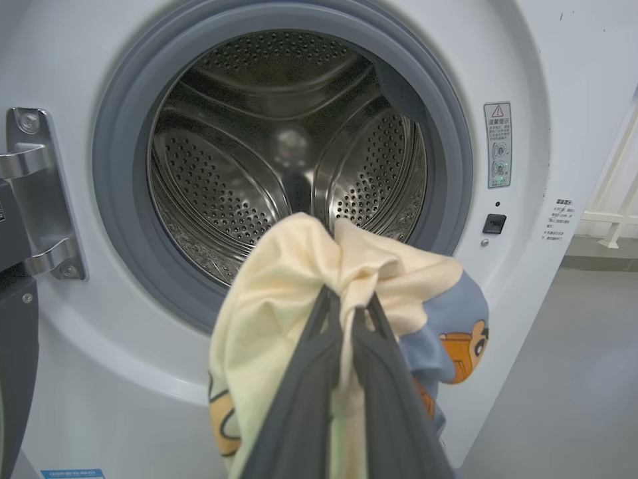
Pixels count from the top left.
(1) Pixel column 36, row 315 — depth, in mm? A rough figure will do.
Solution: 263 millimeters
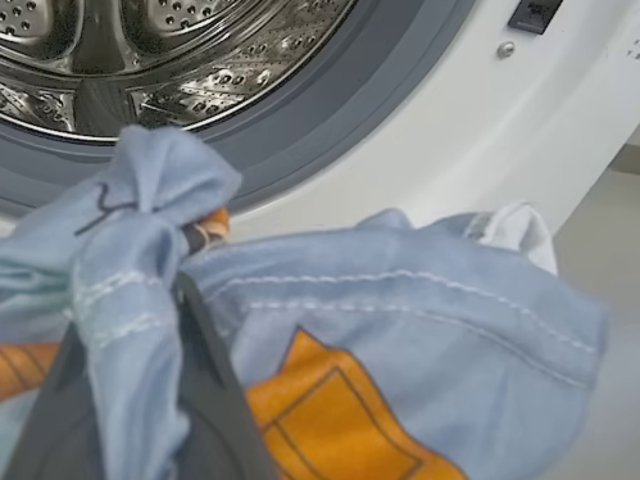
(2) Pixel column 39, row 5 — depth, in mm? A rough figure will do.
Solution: 531 millimeters
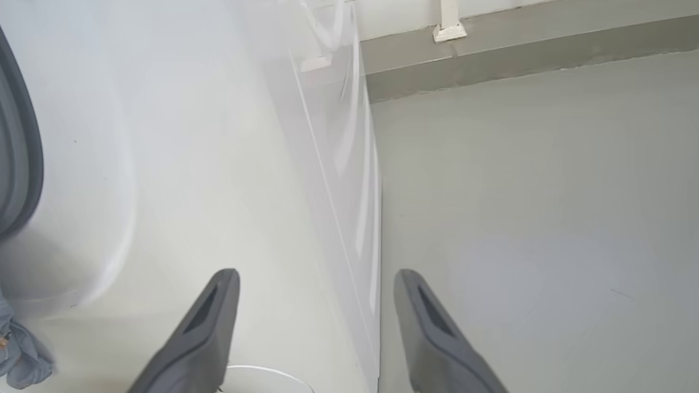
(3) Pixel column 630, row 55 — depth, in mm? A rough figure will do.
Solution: 841 millimeters
